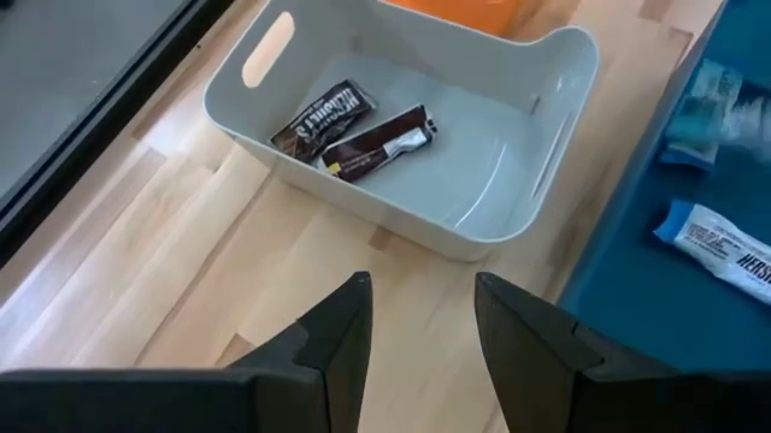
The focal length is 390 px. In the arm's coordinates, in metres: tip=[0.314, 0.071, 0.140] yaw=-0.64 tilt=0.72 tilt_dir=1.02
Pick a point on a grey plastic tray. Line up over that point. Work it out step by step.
Grey plastic tray: at (455, 196)
Where the gripper would land: (423, 334)
Error right in the image ≈ 0.024 m
Error up in the image ≈ 0.090 m
Image right, in the arm's axes = (cos(yaw), sin(yaw)) = (cos(-0.64), sin(-0.64)) = (0.802, -0.597)
Image up, in the arm's axes = (-sin(yaw), cos(yaw)) = (0.597, 0.802)
Move = error right * image right + error up * image up = 0.024 * (0.802, -0.597) + 0.090 * (0.597, 0.802) = (0.073, 0.058) m
New position = tip + move = (0.314, 0.071) + (0.073, 0.058) = (0.387, 0.129) m
Length of the move = sqrt(0.073^2 + 0.058^2) = 0.093 m
Lined up already (within 0.02 m)? 0.093 >= 0.02, so no
